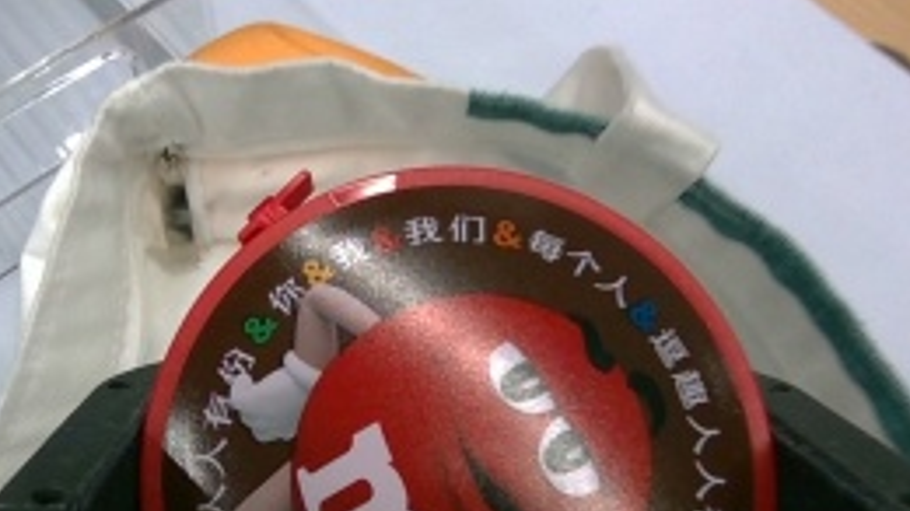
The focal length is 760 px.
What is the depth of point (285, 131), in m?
0.191
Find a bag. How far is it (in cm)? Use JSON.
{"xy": [208, 131], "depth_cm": 18.9}
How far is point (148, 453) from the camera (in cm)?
7.1
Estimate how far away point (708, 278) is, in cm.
19.0
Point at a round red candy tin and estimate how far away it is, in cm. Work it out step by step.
Position in the image: (460, 449)
Endpoints: (145, 472), (771, 472)
Size in the image = 771 - 145 = 626 px
Real size ~ 5.9 cm
Depth = focal length * real size / size in the image = 760 * 5.9 / 626 = 7.2 cm
